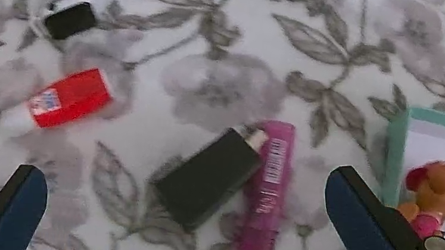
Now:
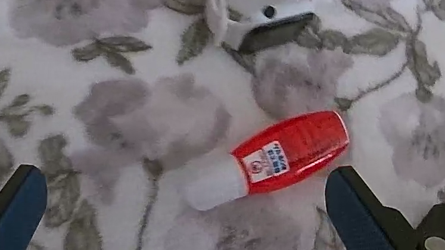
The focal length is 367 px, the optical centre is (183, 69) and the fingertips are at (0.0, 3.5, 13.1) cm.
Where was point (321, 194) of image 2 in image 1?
[103, 133]
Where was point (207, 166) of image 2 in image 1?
[19, 111]
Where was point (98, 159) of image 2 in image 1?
out of view
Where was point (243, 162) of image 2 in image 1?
[30, 103]
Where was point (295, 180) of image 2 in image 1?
[68, 116]
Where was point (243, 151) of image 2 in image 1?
[33, 97]
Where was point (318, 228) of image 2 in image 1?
[96, 157]
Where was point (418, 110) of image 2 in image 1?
[207, 67]
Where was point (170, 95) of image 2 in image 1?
[10, 71]
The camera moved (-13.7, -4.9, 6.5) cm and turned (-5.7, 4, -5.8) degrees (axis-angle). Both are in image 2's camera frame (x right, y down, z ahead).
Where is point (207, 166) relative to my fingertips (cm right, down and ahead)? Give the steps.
Match in image 1: (19, 111)
Lens distortion: too large to triangulate
Depth ≈ 14.9 cm
Right of the camera ≈ 1.0 cm
Down from the camera ≈ 4.1 cm
Offset = (right, down, depth) − fingertips = (1.0, 4.1, 14.9) − (0.0, 3.5, 13.1) = (1.0, 0.6, 1.8) cm
Between the fingers? no
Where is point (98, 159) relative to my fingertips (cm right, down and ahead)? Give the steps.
Match in image 1: out of view, so can't triangulate
Depth ≈ 15.8 cm
Right of the camera ≈ -3.8 cm
Down from the camera ≈ 4.0 cm
Offset = (right, down, depth) − fingertips = (-3.8, 4.0, 15.8) − (0.0, 3.5, 13.1) = (-3.8, 0.5, 2.7) cm
Between the fingers? no
